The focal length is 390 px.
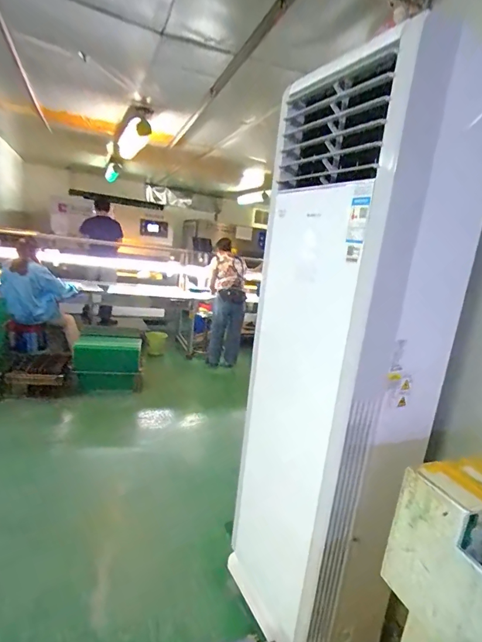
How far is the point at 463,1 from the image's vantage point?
1.383m

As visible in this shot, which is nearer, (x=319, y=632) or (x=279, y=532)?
(x=319, y=632)

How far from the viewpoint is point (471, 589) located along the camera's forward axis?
24.18 inches

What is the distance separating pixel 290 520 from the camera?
5.727 feet

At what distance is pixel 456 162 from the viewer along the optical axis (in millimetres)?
1039

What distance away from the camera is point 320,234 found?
1.293 metres

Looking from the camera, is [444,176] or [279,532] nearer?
[444,176]

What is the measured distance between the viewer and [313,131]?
138.9 centimetres

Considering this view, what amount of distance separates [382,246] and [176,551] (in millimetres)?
1750

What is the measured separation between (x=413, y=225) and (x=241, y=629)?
69.42 inches

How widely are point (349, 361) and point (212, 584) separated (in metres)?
1.386

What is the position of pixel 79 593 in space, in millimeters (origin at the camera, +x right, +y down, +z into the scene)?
(-696, 1183, 1642)

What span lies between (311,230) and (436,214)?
39.6cm

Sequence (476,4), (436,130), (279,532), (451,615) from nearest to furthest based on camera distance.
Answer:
(451,615), (436,130), (476,4), (279,532)

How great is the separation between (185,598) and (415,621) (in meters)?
1.379

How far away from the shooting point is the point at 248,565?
1757mm

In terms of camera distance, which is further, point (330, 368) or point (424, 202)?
point (330, 368)

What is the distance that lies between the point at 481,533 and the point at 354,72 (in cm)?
125.5

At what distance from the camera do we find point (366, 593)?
1.357 metres

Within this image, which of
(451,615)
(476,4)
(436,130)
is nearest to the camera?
(451,615)

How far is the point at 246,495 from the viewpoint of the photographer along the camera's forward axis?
1.833 metres

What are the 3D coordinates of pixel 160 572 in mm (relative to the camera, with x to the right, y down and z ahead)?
(-382, 1196, 1782)

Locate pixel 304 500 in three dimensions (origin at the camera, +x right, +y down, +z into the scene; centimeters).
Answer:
(29.7, 83.1, 172.7)
